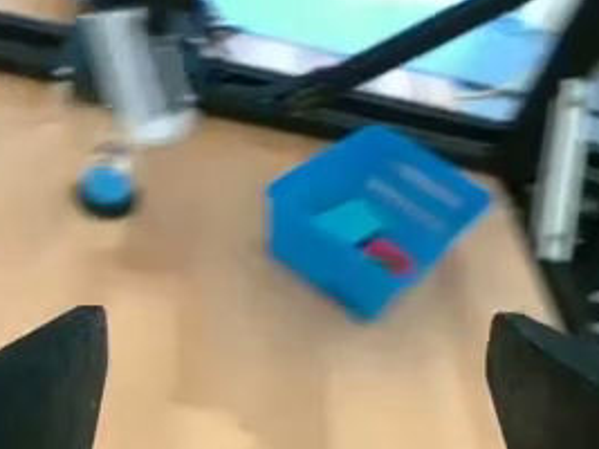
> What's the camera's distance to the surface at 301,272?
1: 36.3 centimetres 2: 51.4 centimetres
2
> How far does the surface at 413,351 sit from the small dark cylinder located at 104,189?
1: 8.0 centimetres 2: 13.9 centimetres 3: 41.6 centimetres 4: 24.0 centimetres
4
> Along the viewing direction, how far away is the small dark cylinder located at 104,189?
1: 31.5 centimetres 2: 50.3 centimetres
2
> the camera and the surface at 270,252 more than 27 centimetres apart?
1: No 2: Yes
2
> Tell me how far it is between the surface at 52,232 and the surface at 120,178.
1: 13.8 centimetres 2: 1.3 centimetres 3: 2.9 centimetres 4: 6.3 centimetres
4
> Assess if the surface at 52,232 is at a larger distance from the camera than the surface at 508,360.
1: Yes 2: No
1
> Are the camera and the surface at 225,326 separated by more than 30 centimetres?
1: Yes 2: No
1
